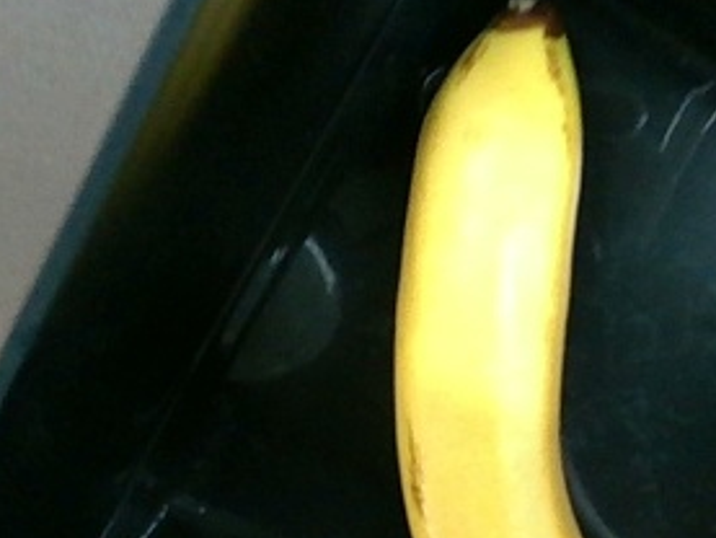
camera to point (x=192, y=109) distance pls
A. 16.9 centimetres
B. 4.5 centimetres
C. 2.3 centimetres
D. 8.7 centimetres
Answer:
A
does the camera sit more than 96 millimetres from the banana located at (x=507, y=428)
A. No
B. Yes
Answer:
B
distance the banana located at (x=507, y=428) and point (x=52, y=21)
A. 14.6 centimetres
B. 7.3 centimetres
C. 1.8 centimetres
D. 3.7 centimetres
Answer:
A
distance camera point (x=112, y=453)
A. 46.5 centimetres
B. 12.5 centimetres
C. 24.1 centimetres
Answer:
C
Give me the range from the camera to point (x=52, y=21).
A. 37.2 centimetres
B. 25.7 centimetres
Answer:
B
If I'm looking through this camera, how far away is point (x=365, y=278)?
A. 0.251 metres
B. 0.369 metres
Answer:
A
